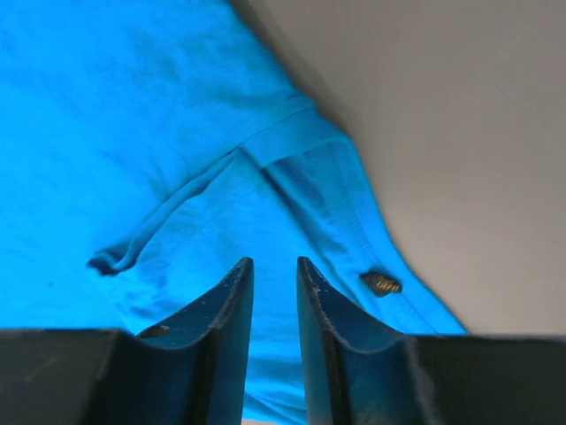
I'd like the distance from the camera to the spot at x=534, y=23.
Roughly 11.0 cm
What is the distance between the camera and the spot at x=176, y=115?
Roughly 15.7 cm
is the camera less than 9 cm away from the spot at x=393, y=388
Yep
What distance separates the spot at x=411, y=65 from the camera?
Roughly 12.5 cm
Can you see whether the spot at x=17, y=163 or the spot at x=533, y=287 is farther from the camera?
The spot at x=17, y=163
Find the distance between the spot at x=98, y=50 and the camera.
Roughly 15.2 cm
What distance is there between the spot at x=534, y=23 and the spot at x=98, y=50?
Roughly 16.8 cm
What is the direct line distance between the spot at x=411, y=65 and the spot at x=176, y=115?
Roughly 10.1 cm
